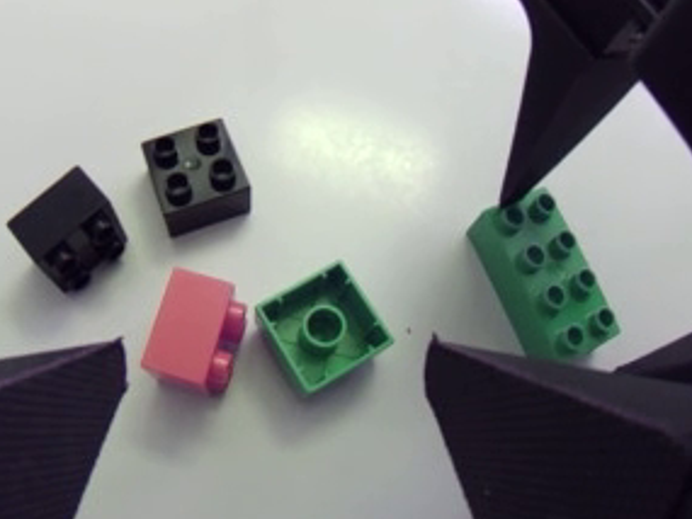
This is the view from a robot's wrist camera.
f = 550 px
What's the depth to pixel x=375, y=508 (centimeters)? Round it. Format: JSON -> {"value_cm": 17}
Could you estimate how far pixel x=185, y=229 is from the camera (centimeters)? Round it. Format: JSON -> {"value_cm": 19}
Range to pixel x=8, y=156 (centimeters)? Round it. Format: JSON -> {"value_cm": 19}
What margin of depth does pixel x=81, y=64 have over pixel x=678, y=355 (centimeters)? Round it. Format: JSON -> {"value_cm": 7}
What's the depth of pixel x=329, y=231 in this frame (centimeters)? Round it. Format: JSON -> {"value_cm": 20}
Say the depth of pixel x=562, y=309. Use centimeters. Round it. Format: JSON -> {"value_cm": 18}
In three-dimensional space, how far apart are pixel x=81, y=64 and pixel x=562, y=309 (centimeters)? Round it. Format: JSON -> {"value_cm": 22}
